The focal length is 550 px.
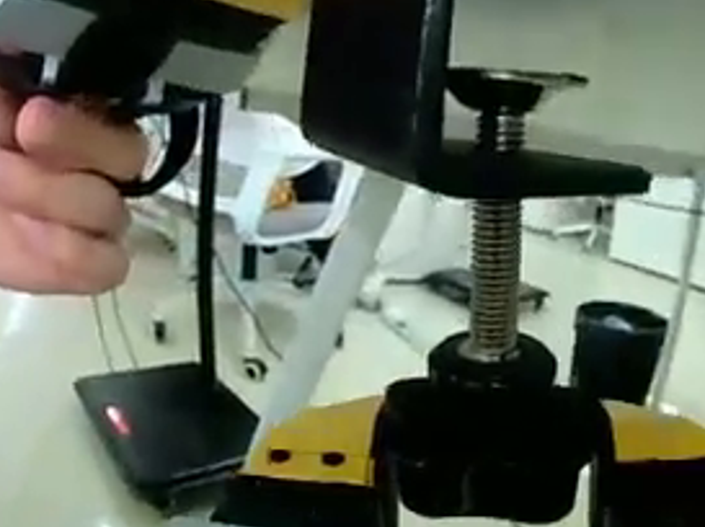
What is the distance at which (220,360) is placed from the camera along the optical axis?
1.50 metres

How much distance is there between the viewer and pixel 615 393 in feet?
4.14

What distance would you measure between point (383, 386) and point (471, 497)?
4.591 feet

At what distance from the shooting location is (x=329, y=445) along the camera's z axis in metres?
0.10

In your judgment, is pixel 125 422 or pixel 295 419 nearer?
pixel 295 419

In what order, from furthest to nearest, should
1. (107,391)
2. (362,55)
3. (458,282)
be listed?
(458,282) → (107,391) → (362,55)

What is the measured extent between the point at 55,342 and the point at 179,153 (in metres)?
1.46

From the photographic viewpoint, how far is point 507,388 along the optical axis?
0.10 m

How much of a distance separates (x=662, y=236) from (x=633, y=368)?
5.779ft

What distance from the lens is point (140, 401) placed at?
3.549ft

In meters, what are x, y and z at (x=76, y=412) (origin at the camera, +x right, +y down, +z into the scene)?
(-0.651, 0.366, 1.118)

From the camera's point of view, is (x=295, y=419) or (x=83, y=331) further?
(x=83, y=331)

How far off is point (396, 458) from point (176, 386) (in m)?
1.17

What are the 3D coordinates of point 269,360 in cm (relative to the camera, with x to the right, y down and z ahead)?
(-24.1, 27.7, 153.0)

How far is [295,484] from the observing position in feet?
0.28

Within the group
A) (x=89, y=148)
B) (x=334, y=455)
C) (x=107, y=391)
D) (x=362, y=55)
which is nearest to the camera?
(x=362, y=55)

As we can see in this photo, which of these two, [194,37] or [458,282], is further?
[458,282]

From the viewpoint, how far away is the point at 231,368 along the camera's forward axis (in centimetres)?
147.4

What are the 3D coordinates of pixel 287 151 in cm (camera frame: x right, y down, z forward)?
(-16.8, -27.5, 135.9)

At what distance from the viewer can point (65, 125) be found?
13.9 centimetres

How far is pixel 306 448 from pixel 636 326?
1.40m

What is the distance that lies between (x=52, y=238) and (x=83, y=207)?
0.62 inches

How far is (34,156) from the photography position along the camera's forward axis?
14.2 centimetres
